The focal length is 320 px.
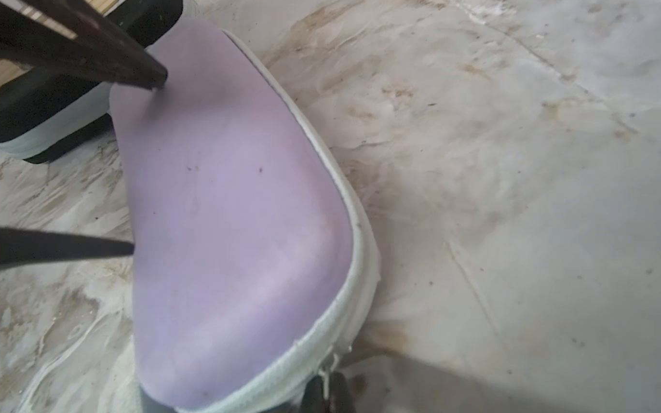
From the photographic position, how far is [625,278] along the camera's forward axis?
94 millimetres

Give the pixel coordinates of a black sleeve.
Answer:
(70,85)

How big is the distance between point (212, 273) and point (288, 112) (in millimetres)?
52

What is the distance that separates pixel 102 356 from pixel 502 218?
0.178m

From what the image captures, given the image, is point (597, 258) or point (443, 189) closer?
point (597, 258)

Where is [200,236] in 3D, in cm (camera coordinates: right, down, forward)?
(-3.8, 0.8, 9.3)

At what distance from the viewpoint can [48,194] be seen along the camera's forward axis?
0.233 metres

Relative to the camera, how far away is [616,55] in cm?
12.6

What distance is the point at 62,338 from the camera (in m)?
0.161

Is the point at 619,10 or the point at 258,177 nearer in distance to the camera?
the point at 258,177

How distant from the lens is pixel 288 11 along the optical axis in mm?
229

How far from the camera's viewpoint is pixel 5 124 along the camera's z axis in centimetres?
21.4

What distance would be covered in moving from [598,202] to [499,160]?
1.27 inches

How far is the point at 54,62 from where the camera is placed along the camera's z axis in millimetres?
126

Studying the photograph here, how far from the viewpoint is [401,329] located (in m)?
0.108

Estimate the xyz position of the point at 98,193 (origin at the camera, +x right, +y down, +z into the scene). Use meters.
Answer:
(-0.151, -0.008, 0.208)

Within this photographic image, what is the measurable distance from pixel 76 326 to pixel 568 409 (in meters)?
0.205

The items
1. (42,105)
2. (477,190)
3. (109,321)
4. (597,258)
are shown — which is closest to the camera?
(597,258)
